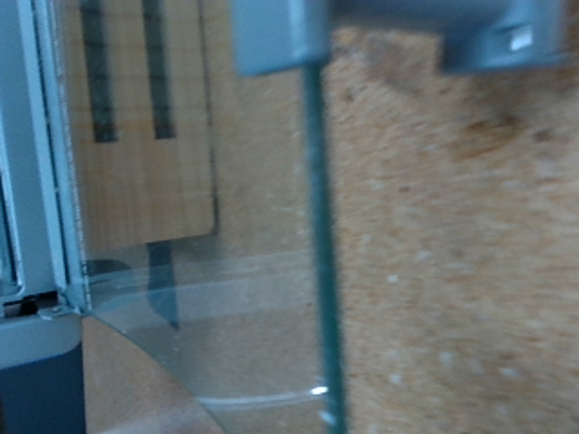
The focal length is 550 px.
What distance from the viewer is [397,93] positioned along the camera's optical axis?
5.67 inches

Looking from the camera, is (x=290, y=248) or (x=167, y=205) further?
(x=167, y=205)

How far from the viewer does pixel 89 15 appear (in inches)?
8.30

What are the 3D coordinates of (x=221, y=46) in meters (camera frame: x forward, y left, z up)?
(0.227, 0.032, 0.070)

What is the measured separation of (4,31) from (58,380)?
0.636 metres

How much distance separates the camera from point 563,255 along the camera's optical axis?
10.9cm

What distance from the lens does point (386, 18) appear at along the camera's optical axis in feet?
0.260

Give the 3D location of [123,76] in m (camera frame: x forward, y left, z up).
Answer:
(0.222, 0.070, 0.055)

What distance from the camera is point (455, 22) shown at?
0.282ft

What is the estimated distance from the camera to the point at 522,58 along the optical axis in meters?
0.085

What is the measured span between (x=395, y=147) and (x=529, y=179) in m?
0.041

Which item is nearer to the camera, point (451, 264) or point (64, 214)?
point (451, 264)

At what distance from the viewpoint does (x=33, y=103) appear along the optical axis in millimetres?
207

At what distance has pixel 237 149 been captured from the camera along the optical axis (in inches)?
8.95

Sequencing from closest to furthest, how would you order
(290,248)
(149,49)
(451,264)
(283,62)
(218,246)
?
(283,62) → (451,264) → (290,248) → (149,49) → (218,246)

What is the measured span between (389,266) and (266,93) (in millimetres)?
84

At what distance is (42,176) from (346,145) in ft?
0.396

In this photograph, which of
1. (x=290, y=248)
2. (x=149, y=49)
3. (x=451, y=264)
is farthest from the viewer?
(x=149, y=49)

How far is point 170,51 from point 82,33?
0.114 ft

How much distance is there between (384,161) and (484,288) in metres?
0.044

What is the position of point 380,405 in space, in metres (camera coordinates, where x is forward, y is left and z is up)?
(0.168, -0.025, -0.058)

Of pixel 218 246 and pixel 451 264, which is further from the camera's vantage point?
pixel 218 246

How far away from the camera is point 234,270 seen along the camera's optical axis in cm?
24.7
